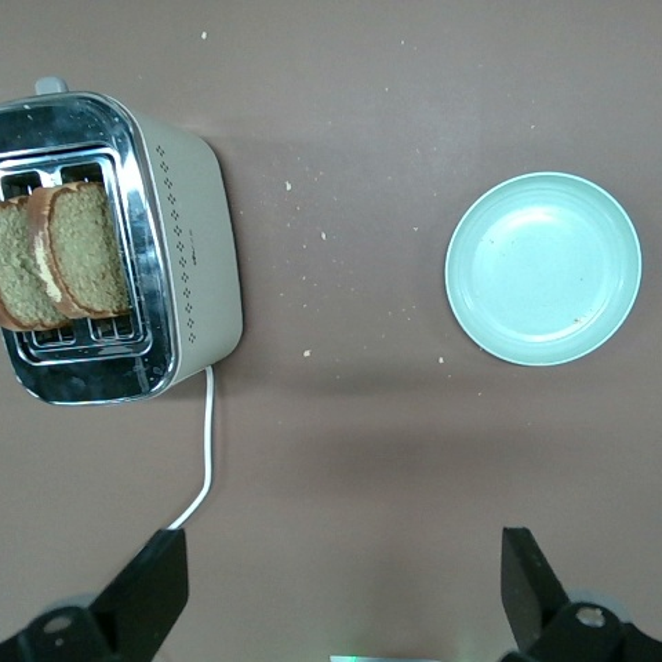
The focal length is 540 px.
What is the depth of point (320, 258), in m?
0.59
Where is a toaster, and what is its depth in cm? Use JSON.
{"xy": [58, 137], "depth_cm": 40.5}
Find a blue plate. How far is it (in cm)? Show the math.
Pixel: (545, 254)
Edge pixels: (446, 268), (640, 268)
Span in the image = 640 - 446 = 194 px
Actual span ≈ 19.7 cm
Distance = focal length * actual span / span in the image = 540 * 19.7 / 194 = 54.8 cm
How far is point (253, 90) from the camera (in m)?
0.56
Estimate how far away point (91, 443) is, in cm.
65.1
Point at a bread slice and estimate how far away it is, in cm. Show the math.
Pixel: (73, 240)
Edge pixels: (61, 187), (90, 316)
Span in the image = sqrt((90 - 61)^2 + (316 - 187)^2) = 132 px
Actual span ≈ 9.8 cm
Distance = focal length * actual span / span in the image = 540 * 9.8 / 132 = 40.1 cm
